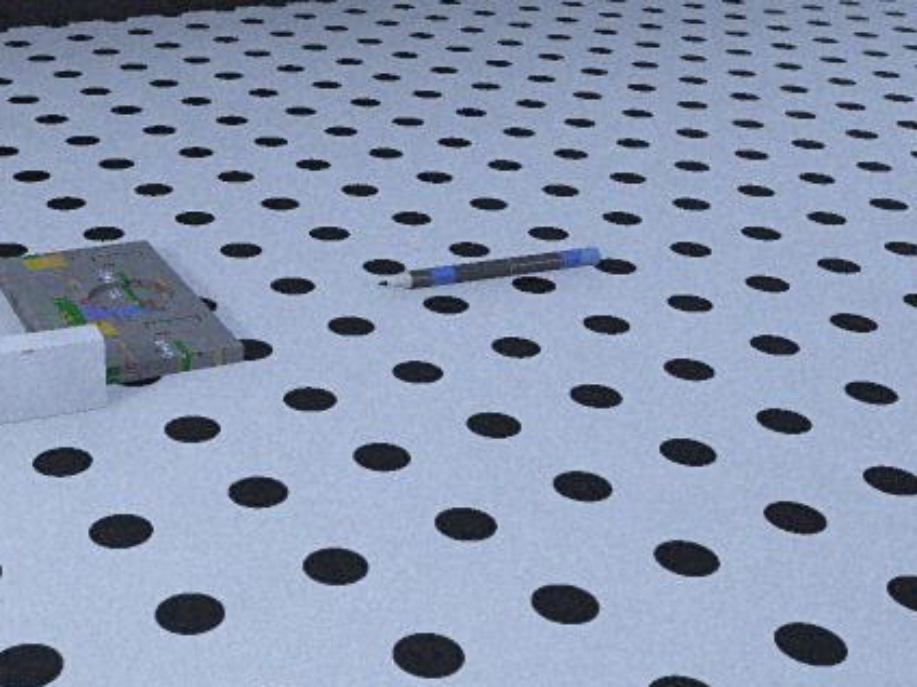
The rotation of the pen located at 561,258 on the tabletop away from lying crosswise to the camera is 27°.
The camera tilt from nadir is 65°.
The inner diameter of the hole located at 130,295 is 4 cm.
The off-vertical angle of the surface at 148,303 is 83°.
